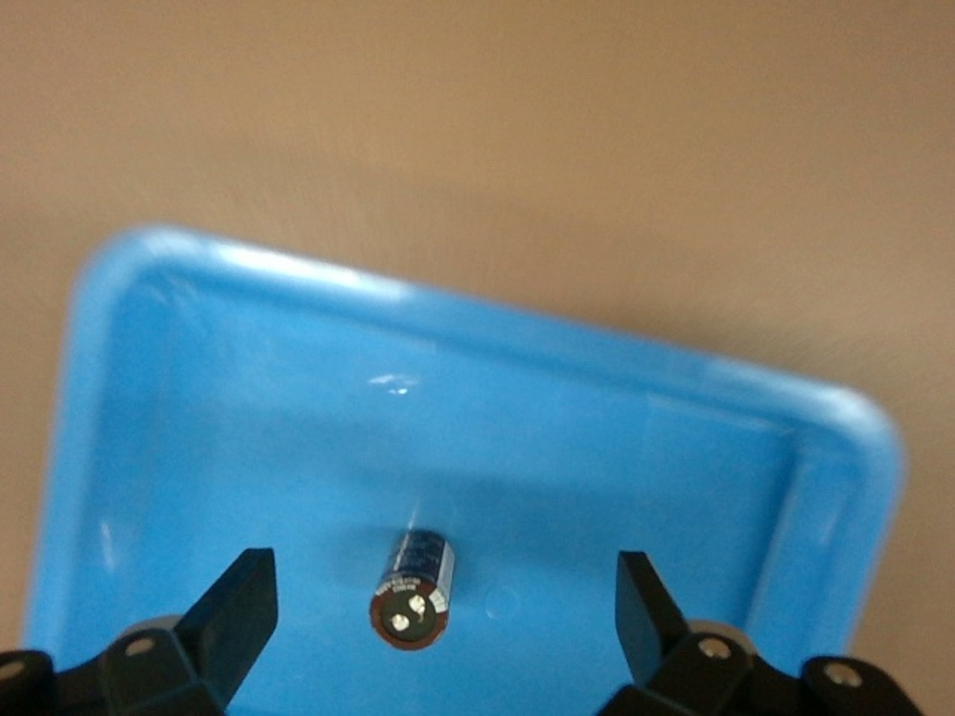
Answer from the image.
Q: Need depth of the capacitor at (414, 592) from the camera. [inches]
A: 7.9 inches.
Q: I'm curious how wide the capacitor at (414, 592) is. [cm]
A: 2.6 centimeters.
